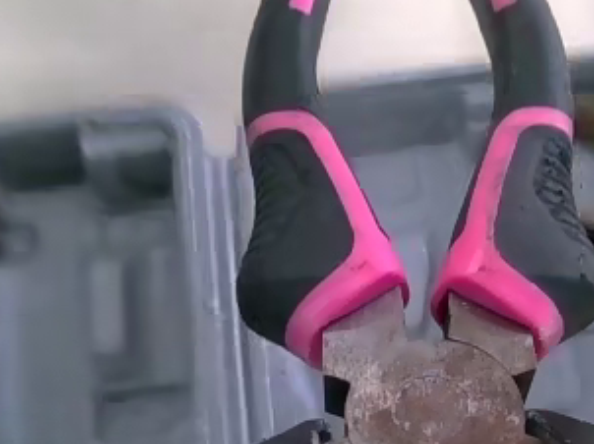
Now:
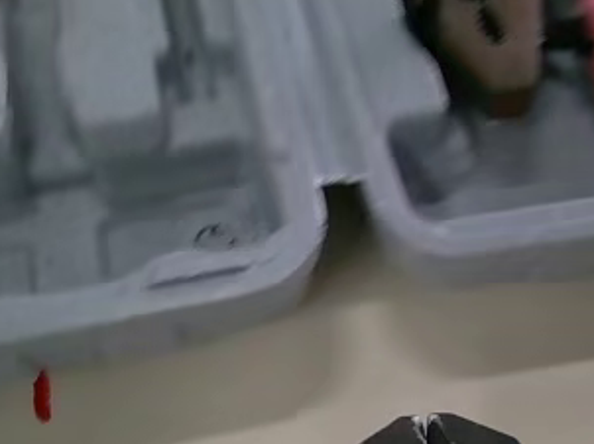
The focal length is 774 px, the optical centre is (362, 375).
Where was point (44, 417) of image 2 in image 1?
out of view
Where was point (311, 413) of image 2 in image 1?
out of view
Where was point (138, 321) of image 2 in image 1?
out of view
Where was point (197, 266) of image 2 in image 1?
out of view
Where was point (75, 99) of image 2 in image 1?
out of view
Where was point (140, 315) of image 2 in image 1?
out of view
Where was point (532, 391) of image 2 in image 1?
out of view
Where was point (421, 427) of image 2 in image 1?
on the gripper
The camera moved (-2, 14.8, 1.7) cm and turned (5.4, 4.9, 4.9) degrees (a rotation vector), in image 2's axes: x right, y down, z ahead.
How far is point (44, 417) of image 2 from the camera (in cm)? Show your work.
In image 1: out of view, so can't triangulate
Depth ≈ 13.1 cm
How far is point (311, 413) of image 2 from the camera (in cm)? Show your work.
In image 1: out of view, so can't triangulate
Depth ≈ 13.3 cm
